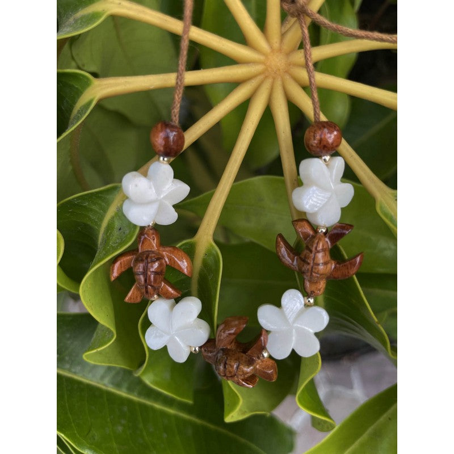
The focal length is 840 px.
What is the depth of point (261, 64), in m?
0.253
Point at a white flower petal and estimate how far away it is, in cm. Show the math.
Pixel: (309, 198)
Opposite edges: (291, 200), (330, 196)
Size in the image = sqrt((330 - 291)^2 + (200 - 196)^2) = 39 px
True size ≈ 1.1 cm
Distance = focal length * true size / size in the image = 840 * 1.1 / 39 = 23.7 cm
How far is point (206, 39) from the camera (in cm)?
25.0
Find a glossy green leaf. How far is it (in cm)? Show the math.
Pixel: (273, 218)
Opposite edges: (181, 203), (396, 242)
Size in the image = sqrt((396 - 181)^2 + (242 - 203)^2) = 219 px
True size ≈ 7.3 cm
Distance = focal length * true size / size in the image = 840 * 7.3 / 219 = 28.0 cm
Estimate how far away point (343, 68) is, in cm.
27.6
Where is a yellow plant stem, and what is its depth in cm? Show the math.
Pixel: (168, 82)
Opposite edges: (83, 93), (263, 68)
Size in the image = sqrt((263 - 83)^2 + (93 - 68)^2) = 182 px
True size ≈ 5.5 cm
Distance = focal length * true size / size in the image = 840 * 5.5 / 182 = 25.4 cm
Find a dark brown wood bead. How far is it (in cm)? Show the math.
Pixel: (322, 138)
Opposite edges: (305, 146), (340, 130)
Size in the image = sqrt((340 - 305)^2 + (146 - 130)^2) = 38 px
True size ≈ 1.1 cm
Distance = focal length * true size / size in the image = 840 * 1.1 / 38 = 24.3 cm
